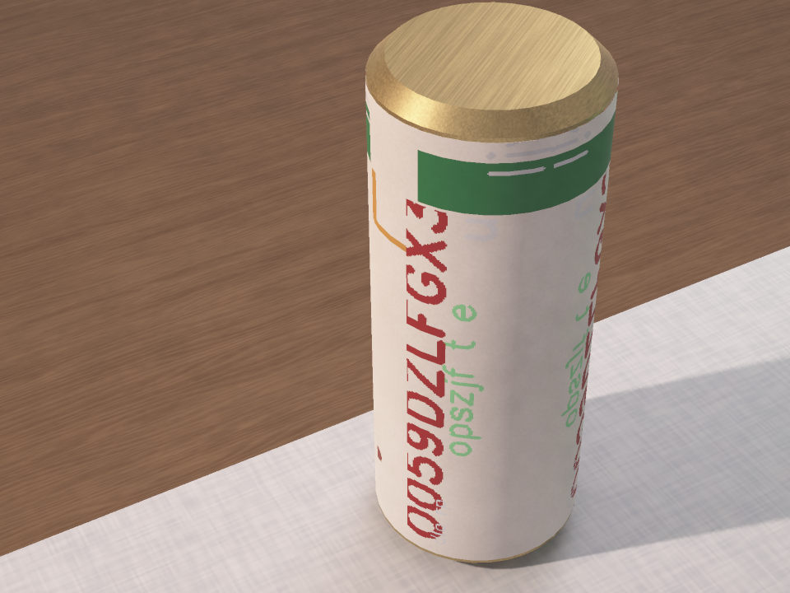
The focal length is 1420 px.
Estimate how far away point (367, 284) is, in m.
1.905
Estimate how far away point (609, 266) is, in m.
1.930
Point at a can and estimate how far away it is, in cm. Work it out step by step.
Pixel: (484, 270)
Opposite edges: (370, 282), (597, 282)
Apparent size = 597 − 370 = 227 px
Physical size ≈ 5.1 cm
Depth = focal length × physical size / apparent size = 1420 × 5.1 / 227 = 31.9 cm
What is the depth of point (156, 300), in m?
1.883
